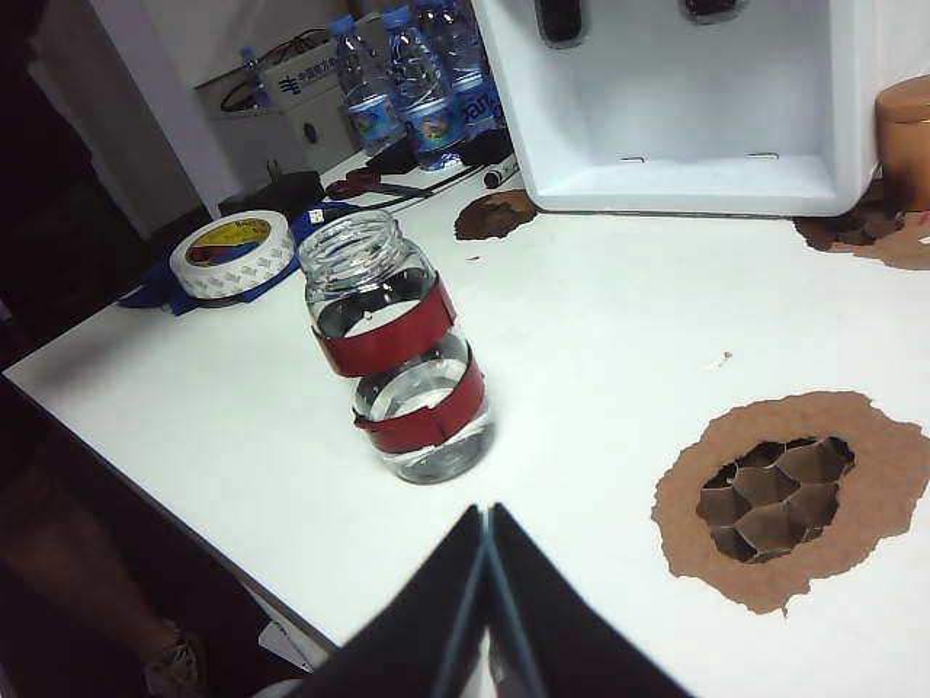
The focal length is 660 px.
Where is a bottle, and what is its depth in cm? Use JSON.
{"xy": [425, 98], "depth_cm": 71.5}
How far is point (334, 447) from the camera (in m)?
0.39
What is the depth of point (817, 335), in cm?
32.4
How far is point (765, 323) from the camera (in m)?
0.34
